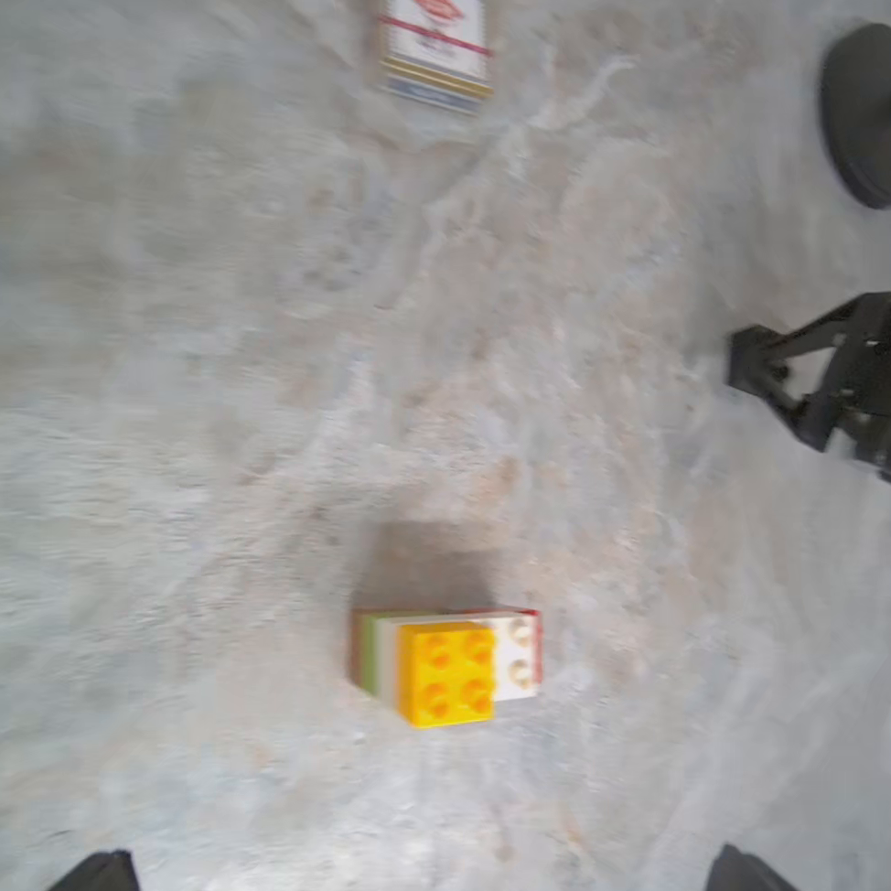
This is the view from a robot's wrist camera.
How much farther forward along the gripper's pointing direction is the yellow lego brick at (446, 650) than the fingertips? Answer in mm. 126 millimeters
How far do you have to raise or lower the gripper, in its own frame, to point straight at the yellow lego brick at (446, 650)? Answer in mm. 57 millimeters down
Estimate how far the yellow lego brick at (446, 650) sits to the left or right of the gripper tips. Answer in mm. 9 millimeters right
